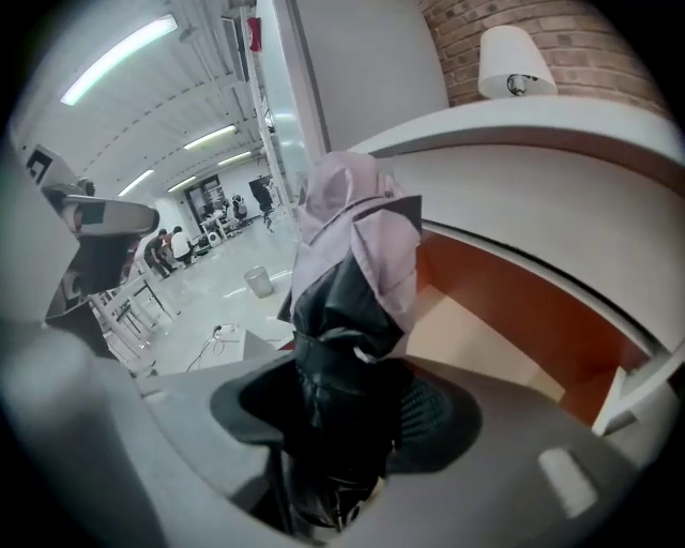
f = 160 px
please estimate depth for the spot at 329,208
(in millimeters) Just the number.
87
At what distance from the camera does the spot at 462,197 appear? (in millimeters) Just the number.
115
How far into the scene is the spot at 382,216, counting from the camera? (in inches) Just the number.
2.8
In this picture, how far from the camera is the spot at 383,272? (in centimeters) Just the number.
7.1
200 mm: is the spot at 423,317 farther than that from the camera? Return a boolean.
True
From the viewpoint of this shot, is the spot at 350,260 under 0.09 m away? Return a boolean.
True
